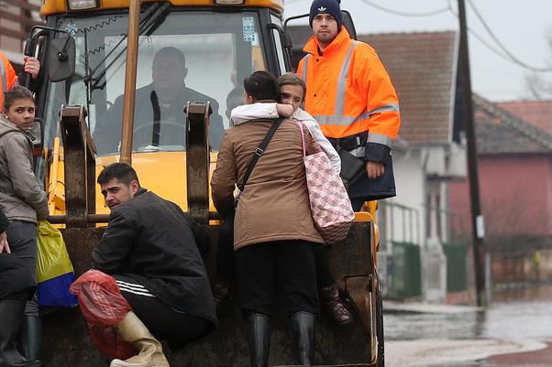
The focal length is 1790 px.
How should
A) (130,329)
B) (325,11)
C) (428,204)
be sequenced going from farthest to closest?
(428,204), (325,11), (130,329)

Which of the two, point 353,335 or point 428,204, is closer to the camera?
point 353,335

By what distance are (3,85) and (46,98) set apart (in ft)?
1.60

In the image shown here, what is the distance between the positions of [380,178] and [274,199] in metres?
1.19

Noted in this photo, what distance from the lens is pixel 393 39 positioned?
60.3 meters

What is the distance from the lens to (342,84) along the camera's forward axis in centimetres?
1041

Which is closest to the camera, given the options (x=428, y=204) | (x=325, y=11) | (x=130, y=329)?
(x=130, y=329)

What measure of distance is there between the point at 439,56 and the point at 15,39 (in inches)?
1204

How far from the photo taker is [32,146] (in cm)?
1029

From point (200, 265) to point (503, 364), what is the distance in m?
13.4

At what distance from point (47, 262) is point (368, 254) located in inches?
65.7

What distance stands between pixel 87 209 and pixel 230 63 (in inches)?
62.8

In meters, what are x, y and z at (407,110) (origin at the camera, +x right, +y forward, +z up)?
(4.19, 57.38, 2.33)

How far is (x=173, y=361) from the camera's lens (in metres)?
9.51

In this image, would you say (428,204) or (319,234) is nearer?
(319,234)

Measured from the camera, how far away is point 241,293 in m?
9.14

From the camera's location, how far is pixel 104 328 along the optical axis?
29.1 ft

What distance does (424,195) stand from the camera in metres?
56.8

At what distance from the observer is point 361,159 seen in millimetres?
10229

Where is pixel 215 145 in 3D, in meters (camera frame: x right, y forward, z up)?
(-0.36, 10.58, 0.23)

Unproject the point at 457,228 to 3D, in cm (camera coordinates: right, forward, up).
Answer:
(722, 7167, -180)

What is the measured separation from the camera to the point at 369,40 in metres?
60.8
